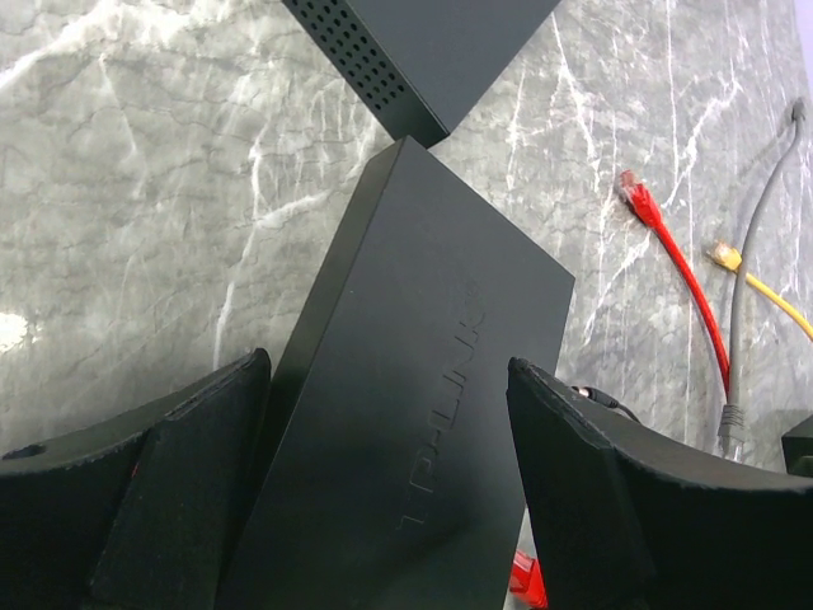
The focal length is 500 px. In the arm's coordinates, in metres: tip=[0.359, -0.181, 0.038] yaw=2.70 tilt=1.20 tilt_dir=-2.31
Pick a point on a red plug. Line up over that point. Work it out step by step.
Red plug: at (526, 575)
Going straight down, the gripper lands at: (383, 367)
Gap right in the picture ≈ 0.076 m
Gap up in the picture ≈ -0.072 m
Picture right, in the arm's axes = (cos(yaw), sin(yaw)) = (cos(2.70), sin(2.70)) = (-0.904, 0.427)
Picture up, in the arm's axes = (-sin(yaw), cos(yaw)) = (-0.427, -0.904)
Move = gap right * picture right + gap up * picture up = 0.076 * (-0.904, 0.427) + (-0.072) * (-0.427, -0.904) = (-0.038, 0.098) m
Goal = tip + move = (0.359, -0.181) + (-0.038, 0.098) = (0.321, -0.083) m
Distance to move = sqrt((-0.038)^2 + 0.098^2) = 0.105 m
Lined up before moving (within 0.02 m)? 0.105 >= 0.02, so no
